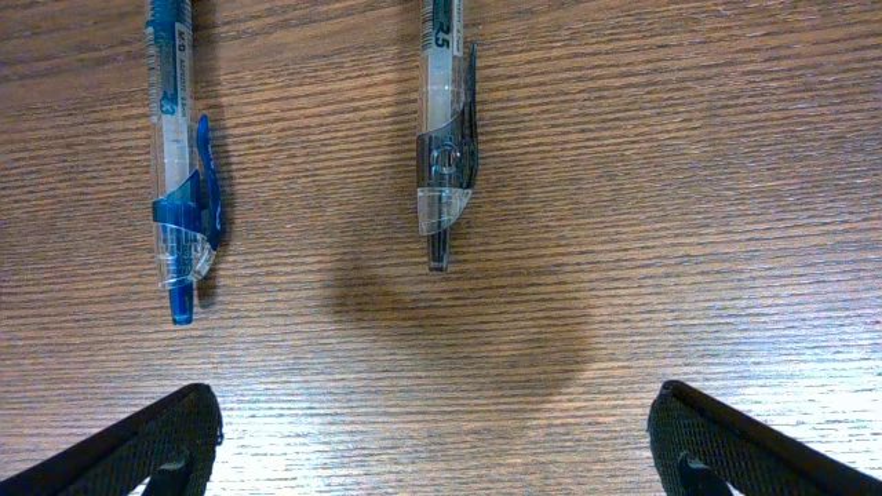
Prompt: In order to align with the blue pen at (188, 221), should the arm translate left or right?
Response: left

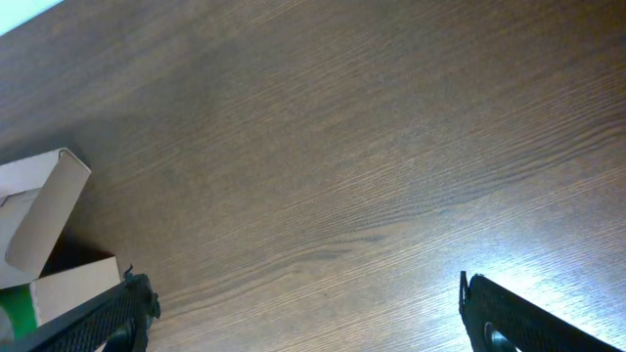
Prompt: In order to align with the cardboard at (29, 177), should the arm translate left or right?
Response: left

